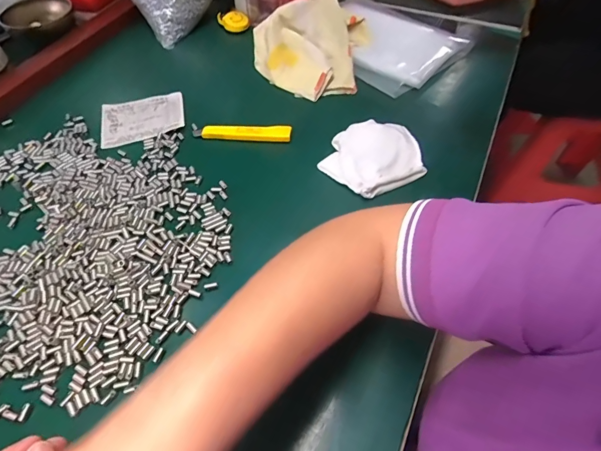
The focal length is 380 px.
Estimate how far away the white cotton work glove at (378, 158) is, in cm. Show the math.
Edge pixels: (323, 173), (414, 137)
Real size: about 11.5 cm
Size in pixels = sqrt((414 - 323)^2 + (173 - 137)^2) = 98 px
Distance = focal length * real size / size in pixels = 380 * 11.5 / 98 = 44.6 cm
